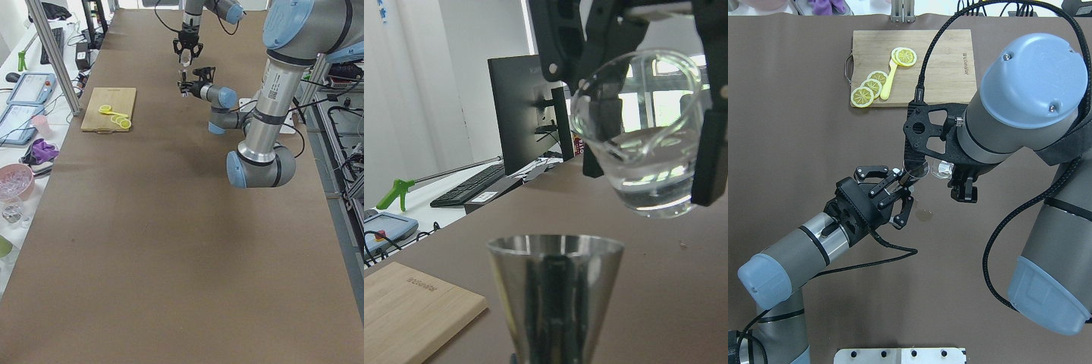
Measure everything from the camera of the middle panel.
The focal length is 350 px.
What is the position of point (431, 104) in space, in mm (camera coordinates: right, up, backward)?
(-832, 568, -2529)

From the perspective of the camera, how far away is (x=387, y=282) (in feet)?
1.82

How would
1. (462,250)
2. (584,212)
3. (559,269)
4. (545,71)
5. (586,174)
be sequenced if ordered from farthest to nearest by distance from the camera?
(584,212) > (462,250) > (586,174) > (545,71) > (559,269)

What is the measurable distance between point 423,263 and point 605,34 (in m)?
0.59

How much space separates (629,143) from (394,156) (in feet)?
9.42

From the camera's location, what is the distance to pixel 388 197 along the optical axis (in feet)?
3.88

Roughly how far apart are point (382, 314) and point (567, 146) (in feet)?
2.75

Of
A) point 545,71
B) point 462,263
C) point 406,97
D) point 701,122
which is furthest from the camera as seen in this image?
point 406,97

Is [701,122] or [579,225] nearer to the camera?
[701,122]

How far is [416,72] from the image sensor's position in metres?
2.50

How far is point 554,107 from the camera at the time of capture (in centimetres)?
115.6

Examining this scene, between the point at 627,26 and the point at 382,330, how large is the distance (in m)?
0.46

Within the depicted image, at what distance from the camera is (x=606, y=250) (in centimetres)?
11.6

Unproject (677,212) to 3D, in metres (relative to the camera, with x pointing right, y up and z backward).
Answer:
(0.060, -0.014, -0.166)

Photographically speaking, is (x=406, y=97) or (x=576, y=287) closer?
(x=576, y=287)

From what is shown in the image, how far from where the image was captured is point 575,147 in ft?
4.57

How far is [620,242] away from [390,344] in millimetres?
380

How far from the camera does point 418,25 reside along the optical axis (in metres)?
2.34

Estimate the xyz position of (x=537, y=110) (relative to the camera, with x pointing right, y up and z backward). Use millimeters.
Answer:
(-29, 231, -1151)

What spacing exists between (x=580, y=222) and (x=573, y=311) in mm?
606

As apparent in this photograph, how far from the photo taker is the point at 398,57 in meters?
2.43

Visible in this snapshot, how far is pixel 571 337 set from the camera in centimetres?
10.6

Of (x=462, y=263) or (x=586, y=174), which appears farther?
(x=462, y=263)
